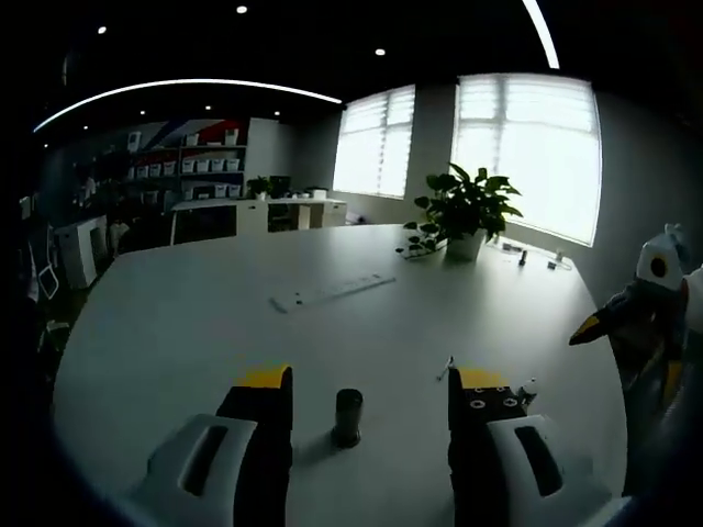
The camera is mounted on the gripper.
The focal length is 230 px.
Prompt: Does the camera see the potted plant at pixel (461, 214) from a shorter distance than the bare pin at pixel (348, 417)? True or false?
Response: false

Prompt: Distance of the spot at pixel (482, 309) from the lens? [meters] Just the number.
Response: 0.444

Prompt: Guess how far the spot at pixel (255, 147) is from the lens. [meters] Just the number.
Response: 4.109

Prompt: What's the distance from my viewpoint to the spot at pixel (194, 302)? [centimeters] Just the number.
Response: 33.3

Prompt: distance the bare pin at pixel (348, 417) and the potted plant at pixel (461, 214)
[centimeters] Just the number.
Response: 75.2

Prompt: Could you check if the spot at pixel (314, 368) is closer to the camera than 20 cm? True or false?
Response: false

